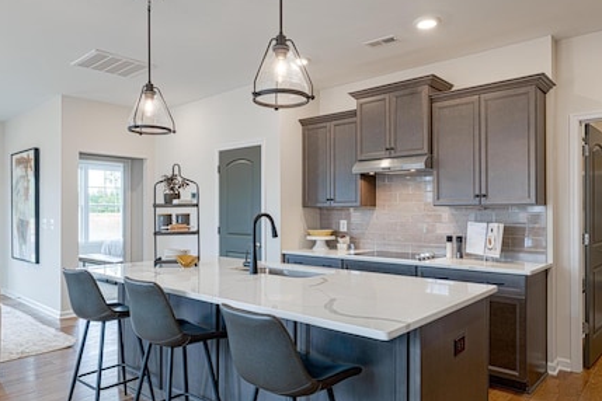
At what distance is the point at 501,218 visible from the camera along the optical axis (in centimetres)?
396

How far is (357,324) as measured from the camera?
5.33 ft

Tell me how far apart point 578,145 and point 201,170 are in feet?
14.1

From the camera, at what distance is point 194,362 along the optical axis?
283cm

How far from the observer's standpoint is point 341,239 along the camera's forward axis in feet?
16.3

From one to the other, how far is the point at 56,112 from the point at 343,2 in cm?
427

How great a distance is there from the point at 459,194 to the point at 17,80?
483 cm

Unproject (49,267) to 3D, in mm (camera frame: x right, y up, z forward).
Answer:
(-3211, -858, 5856)

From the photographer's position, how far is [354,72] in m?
4.71

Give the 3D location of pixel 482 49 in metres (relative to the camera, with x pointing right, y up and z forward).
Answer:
(1.60, 1.33, 3.99)

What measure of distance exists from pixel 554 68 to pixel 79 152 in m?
5.35

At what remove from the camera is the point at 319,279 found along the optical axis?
8.66 ft

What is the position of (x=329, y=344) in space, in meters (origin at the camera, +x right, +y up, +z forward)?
(0.13, -0.67, 2.10)

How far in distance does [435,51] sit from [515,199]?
151 cm

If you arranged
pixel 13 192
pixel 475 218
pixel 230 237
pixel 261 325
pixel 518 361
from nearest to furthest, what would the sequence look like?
pixel 261 325, pixel 518 361, pixel 475 218, pixel 230 237, pixel 13 192

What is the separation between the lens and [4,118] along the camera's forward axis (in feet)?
23.2

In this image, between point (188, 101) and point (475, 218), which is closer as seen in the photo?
point (475, 218)

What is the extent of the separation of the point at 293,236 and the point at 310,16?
2.51 metres

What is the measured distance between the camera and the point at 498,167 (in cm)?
364

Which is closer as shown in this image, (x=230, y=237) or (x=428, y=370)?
(x=428, y=370)

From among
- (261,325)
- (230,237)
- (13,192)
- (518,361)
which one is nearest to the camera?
(261,325)

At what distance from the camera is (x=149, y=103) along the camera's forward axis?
10.3ft

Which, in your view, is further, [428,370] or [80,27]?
[80,27]
